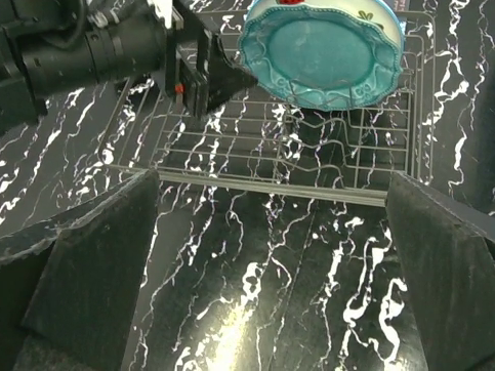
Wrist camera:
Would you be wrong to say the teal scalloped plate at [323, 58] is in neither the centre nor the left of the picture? No
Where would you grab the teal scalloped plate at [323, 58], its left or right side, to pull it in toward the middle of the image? Left
